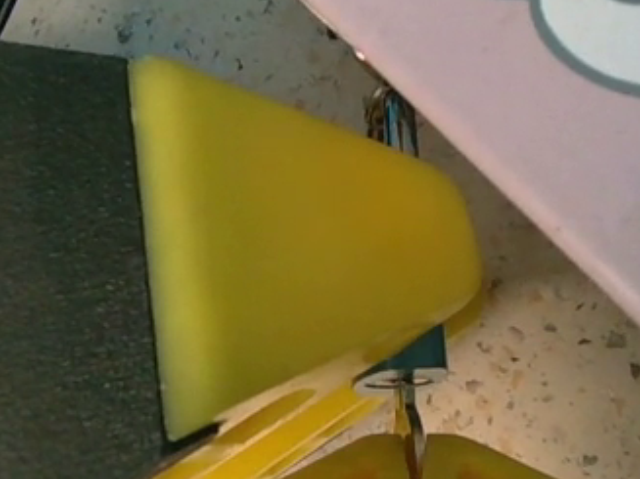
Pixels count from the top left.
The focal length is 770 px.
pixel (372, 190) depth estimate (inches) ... 3.1
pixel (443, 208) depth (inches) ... 3.4
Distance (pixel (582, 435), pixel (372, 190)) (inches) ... 2.7
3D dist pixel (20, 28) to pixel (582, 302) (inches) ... 7.3
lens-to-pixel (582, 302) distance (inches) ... 5.0
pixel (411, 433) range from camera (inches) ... 3.6
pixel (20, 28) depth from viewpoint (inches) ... 9.2
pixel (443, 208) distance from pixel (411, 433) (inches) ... 1.1
